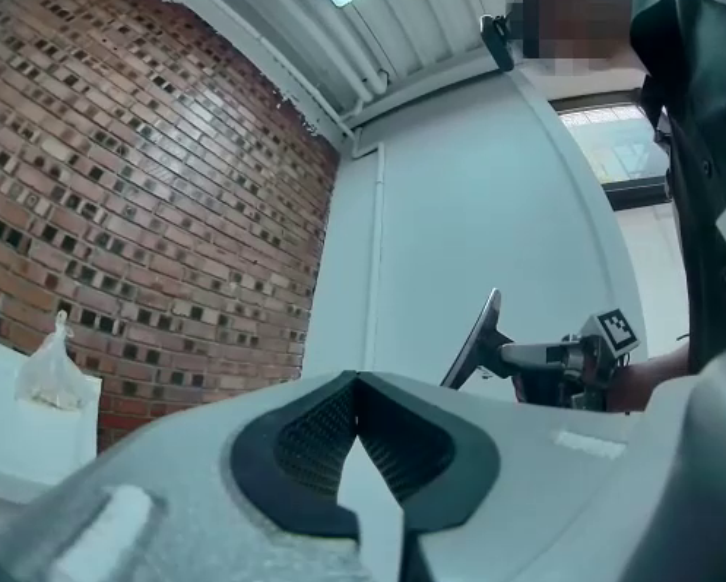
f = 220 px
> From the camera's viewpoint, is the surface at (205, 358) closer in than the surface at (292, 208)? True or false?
True
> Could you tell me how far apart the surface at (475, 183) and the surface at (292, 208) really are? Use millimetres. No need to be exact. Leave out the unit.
924
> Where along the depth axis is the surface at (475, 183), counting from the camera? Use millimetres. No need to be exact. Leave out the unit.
882
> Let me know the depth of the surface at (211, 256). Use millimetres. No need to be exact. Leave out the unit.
733
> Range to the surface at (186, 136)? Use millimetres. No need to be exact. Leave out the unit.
592
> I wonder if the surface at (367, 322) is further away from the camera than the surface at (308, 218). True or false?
False
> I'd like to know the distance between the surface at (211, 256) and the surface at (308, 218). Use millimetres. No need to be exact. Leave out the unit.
614
